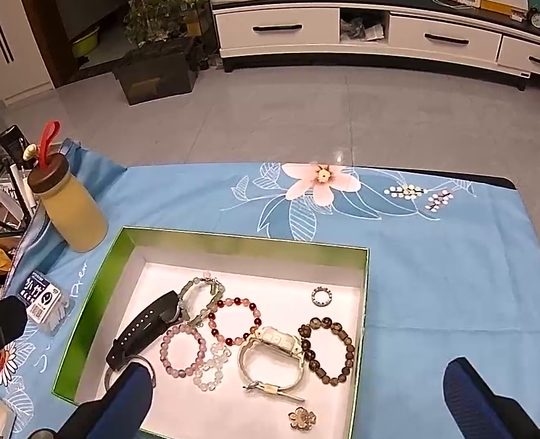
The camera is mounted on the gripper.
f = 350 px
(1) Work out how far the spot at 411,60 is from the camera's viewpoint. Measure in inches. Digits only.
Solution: 62.9
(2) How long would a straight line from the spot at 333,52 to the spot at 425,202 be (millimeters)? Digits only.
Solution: 1414
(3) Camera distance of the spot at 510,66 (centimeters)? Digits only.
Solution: 142.3
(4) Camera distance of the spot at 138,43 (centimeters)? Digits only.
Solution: 169.4
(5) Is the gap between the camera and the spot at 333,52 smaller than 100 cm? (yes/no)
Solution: no
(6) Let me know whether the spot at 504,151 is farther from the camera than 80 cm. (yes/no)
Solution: yes
